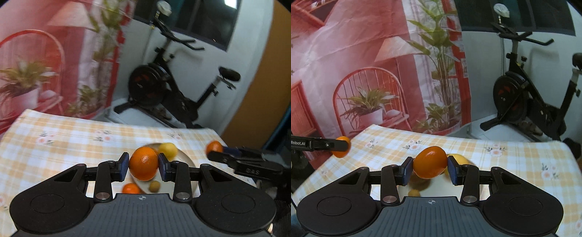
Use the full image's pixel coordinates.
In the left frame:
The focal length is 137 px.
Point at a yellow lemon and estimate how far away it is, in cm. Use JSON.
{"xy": [168, 148], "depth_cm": 37.3}
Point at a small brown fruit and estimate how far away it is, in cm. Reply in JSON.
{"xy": [154, 186], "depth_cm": 29.8}
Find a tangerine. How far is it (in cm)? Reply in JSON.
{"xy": [131, 189], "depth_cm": 27.0}
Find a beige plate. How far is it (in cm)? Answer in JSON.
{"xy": [187, 158], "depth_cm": 40.3}
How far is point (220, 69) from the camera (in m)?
0.895
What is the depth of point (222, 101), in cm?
125.2
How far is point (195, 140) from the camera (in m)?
0.538
